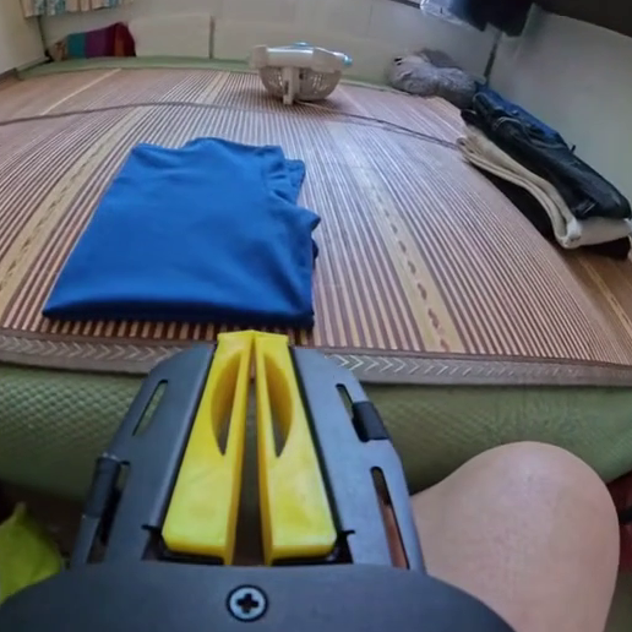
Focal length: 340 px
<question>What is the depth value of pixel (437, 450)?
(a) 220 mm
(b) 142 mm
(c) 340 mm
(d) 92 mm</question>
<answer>(c) 340 mm</answer>
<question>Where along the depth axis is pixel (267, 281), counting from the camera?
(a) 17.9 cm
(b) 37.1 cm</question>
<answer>(b) 37.1 cm</answer>
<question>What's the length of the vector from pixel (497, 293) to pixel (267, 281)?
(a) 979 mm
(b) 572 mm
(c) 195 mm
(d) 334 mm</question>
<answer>(d) 334 mm</answer>
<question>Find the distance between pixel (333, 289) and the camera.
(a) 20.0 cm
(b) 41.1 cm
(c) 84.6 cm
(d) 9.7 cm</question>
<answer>(b) 41.1 cm</answer>
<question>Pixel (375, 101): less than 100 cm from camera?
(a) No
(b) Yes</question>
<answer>(a) No</answer>
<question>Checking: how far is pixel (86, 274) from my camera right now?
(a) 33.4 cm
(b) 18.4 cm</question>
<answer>(a) 33.4 cm</answer>
